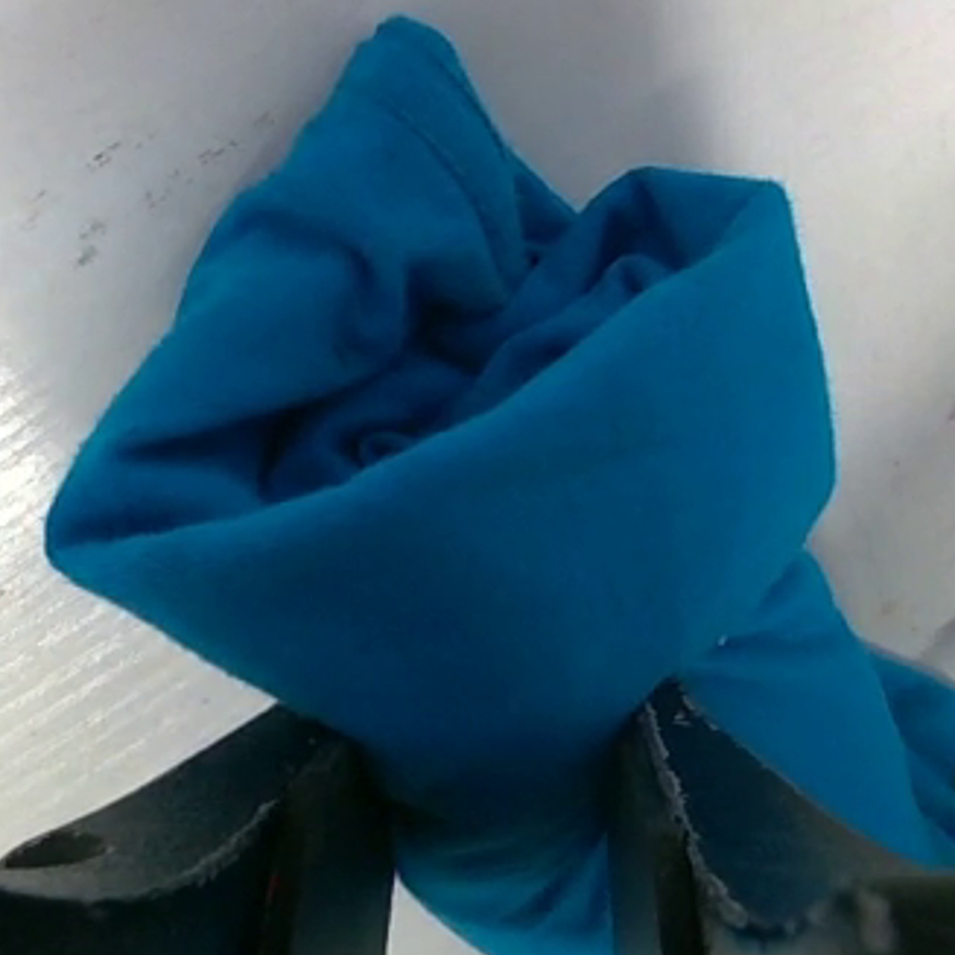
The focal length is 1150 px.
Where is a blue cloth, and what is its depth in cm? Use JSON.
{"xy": [465, 457], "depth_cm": 10.5}
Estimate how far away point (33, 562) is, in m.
0.144
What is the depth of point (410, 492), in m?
0.104
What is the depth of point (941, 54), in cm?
15.1
